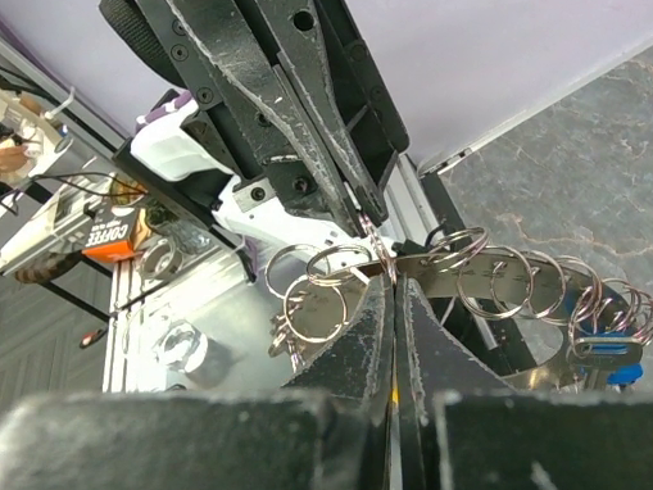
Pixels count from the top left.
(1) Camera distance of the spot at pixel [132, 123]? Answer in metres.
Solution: That's 0.731 metres.
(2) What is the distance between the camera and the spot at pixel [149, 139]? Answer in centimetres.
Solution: I'd estimate 50.8 centimetres.
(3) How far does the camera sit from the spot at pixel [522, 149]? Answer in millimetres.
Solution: The spot at pixel [522, 149] sits about 728 millimetres away.
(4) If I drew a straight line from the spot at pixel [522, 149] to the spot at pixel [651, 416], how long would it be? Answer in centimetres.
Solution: Best guess: 75.4 centimetres.
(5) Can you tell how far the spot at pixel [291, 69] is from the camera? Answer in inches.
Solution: About 7.4 inches.
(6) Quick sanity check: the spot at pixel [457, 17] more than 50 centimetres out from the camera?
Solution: yes
